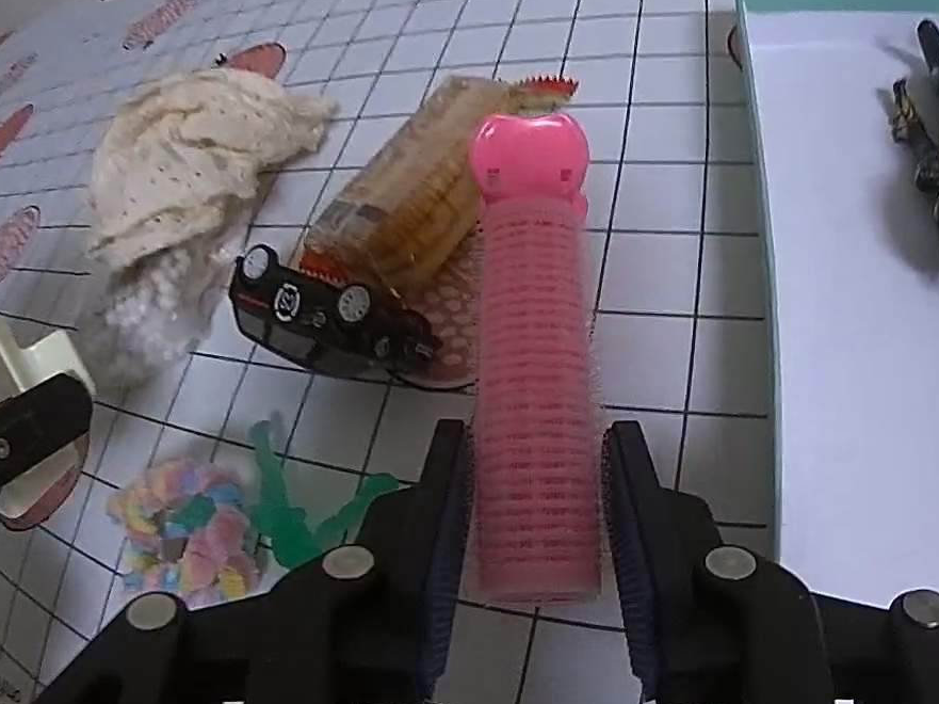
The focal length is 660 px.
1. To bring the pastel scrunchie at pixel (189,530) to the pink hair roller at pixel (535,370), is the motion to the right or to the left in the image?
right
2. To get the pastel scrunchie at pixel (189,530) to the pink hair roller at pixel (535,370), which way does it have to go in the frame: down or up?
up
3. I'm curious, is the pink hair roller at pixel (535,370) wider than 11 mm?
yes
